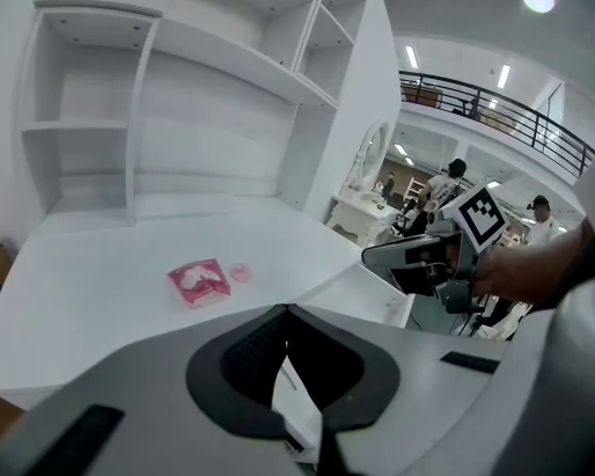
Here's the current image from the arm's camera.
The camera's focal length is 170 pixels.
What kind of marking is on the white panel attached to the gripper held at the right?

A black-and-white square fiducial marker

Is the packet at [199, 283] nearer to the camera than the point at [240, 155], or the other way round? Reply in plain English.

It's the packet at [199, 283].

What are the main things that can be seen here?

A white desk with shelves, a pink and clear packet, a small round pink item, an open drawer, grippers, a vanity with a mirror, people and a railed balcony.

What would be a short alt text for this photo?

Grippers at a white desk with an open drawer

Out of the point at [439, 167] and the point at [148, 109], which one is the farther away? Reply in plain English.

Looks like the point at [439, 167].

